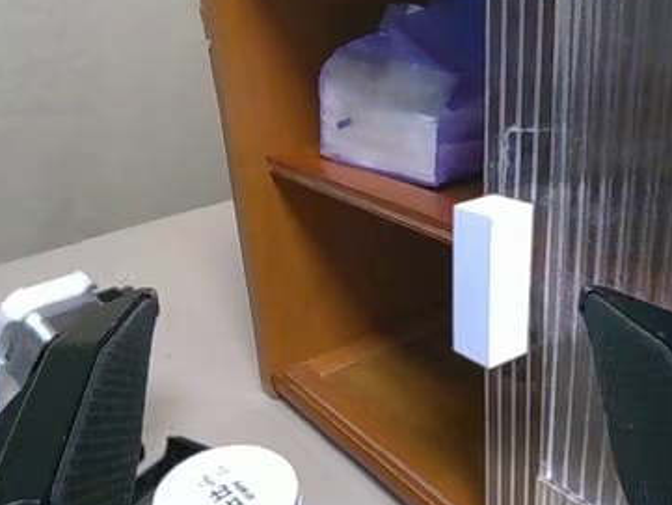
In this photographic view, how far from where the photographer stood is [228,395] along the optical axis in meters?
0.496

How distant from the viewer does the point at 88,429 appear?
0.250ft

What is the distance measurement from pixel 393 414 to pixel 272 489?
0.164m

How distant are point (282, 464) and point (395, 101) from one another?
17.7 centimetres

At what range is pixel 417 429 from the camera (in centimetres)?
41.1

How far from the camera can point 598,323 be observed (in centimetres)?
10.6

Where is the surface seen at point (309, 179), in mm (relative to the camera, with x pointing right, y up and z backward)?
(-14, 38, -391)

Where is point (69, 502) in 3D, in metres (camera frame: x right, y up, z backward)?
(-0.026, -0.024, -0.070)

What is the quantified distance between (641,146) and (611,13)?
0.037m

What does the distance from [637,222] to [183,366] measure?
38.5cm

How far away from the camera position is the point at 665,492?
0.084m

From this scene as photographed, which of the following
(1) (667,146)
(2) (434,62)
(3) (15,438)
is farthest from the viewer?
(2) (434,62)

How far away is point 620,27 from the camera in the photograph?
20.1cm

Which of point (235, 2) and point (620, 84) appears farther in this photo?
point (235, 2)

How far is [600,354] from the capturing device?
0.106 meters

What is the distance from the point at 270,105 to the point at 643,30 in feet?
0.816

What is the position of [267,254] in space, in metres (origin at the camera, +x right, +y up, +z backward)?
(-0.041, -0.001, -0.440)

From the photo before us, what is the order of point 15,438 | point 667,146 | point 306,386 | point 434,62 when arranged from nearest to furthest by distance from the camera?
point 15,438 → point 667,146 → point 434,62 → point 306,386

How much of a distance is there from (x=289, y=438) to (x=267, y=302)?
0.085m

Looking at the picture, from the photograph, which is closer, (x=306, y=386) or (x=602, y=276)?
(x=602, y=276)

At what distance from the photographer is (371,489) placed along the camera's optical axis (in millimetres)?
402

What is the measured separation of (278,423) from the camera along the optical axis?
0.462m

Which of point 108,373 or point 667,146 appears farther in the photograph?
point 667,146
